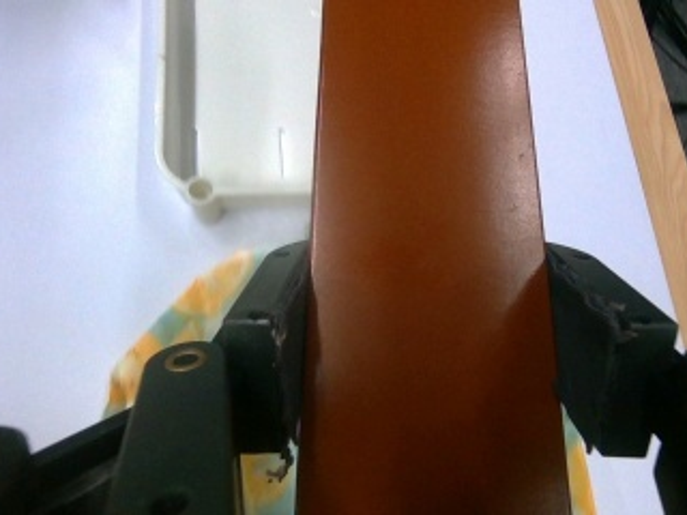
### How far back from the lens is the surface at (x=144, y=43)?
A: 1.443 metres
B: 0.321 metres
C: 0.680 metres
B

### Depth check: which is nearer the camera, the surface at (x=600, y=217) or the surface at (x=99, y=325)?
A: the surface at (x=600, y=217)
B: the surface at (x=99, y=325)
B

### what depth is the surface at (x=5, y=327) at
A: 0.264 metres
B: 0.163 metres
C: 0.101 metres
A

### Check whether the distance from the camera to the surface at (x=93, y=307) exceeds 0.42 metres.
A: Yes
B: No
B

